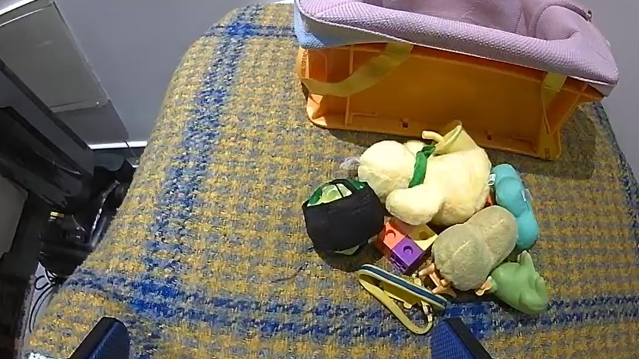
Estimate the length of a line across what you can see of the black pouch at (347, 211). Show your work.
True size ≈ 6.3 cm
Opposite edges: (310, 239), (374, 192)
Size in the image = sqrt((374 - 310)^2 + (239 - 192)^2) = 79 px
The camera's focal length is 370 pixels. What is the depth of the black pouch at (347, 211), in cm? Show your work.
Depth = focal length * true size / size in the image = 370 * 6.3 / 79 = 29.5 cm
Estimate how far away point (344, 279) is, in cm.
29.2
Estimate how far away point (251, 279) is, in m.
0.30
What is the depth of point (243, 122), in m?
0.37
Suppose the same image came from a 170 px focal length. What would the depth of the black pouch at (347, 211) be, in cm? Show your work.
Depth = focal length * true size / size in the image = 170 * 6.3 / 79 = 13.6 cm
